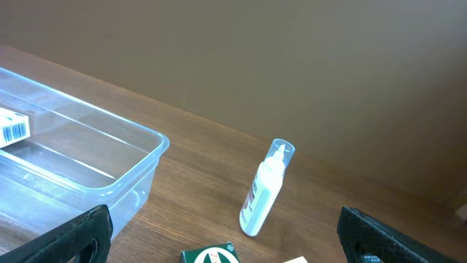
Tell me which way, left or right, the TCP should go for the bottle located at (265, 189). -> Right
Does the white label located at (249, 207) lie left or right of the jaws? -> Right
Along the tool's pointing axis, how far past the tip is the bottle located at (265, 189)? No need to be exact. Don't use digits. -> Seventeen centimetres
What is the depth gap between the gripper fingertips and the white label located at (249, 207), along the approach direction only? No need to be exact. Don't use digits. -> Eighteen centimetres
